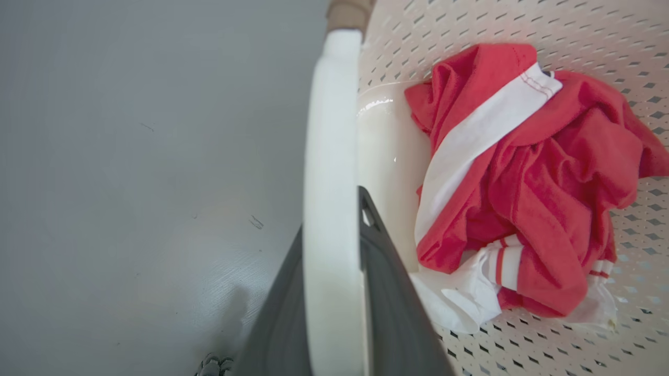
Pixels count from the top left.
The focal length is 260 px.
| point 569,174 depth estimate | 15.5 centimetres |
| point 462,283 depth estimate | 16.9 centimetres |
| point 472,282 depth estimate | 16.6 centimetres |
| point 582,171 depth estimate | 15.1 centimetres |
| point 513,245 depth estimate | 15.9 centimetres |
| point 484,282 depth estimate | 16.5 centimetres |
